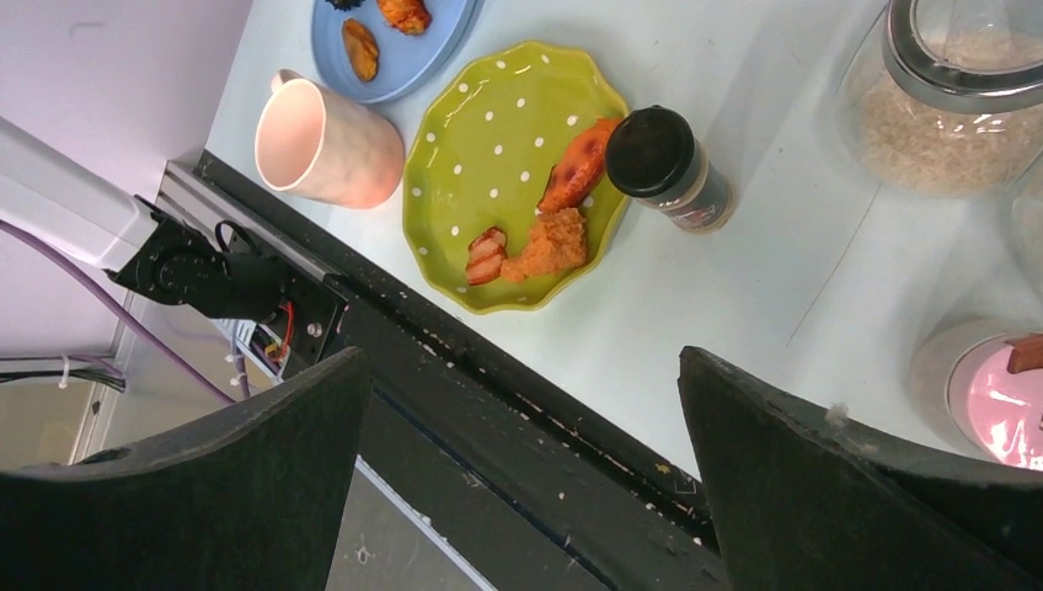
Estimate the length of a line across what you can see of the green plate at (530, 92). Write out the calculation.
Actual span ~ 19.0 cm
Opposite edges: (513, 47), (517, 309)
Span in the image = sqrt((517 - 513)**2 + (309 - 47)**2) = 262 px
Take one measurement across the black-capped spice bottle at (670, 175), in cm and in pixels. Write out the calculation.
Actual span ~ 3.5 cm
Opposite edges: (652, 206), (694, 136)
Span in the image = sqrt((694 - 652)**2 + (206 - 136)**2) = 82 px
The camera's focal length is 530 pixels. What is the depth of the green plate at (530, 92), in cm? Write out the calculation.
Depth = focal length * actual span / span in the image = 530 * 19.0 / 262 = 38.4 cm
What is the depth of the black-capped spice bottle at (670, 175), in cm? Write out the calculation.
Depth = focal length * actual span / span in the image = 530 * 3.5 / 82 = 22.6 cm
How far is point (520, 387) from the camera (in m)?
0.394
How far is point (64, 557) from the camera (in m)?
0.055
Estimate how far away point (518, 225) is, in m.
0.383
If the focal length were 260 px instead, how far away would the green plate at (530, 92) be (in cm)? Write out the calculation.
Depth = focal length * actual span / span in the image = 260 * 19.0 / 262 = 18.9 cm
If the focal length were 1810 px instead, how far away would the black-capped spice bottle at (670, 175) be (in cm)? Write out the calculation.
Depth = focal length * actual span / span in the image = 1810 * 3.5 / 82 = 77.3 cm
